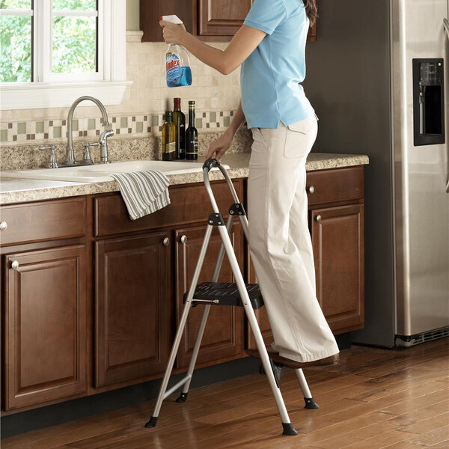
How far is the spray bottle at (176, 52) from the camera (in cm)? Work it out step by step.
Endpoints: (173, 14), (179, 87)
Real span ~ 27.4 cm
Span in the image = sqrt((179 - 173)**2 + (87 - 14)**2) = 73 px
Focal length ~ 1490 px
Depth = focal length * real span / span in the image = 1490 * 27.4 / 73 = 559.3 cm
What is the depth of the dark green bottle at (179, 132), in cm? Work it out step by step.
Endpoints: (179, 97), (179, 160)
Real span ~ 27.6 cm
Span in the image = 160 - 97 = 63 px
Depth = focal length * real span / span in the image = 1490 * 27.6 / 63 = 652.8 cm
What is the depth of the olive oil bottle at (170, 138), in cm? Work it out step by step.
Endpoints: (169, 110), (169, 161)
Real span ~ 22.3 cm
Span in the image = 161 - 110 = 51 px
Depth = focal length * real span / span in the image = 1490 * 22.3 / 51 = 651.5 cm
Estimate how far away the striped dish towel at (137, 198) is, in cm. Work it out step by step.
Endpoints: (120, 172), (140, 218)
Real span ~ 17.8 cm
Span in the image = sqrt((140 - 120)**2 + (218 - 172)**2) = 50 px
Depth = focal length * real span / span in the image = 1490 * 17.8 / 50 = 530.4 cm
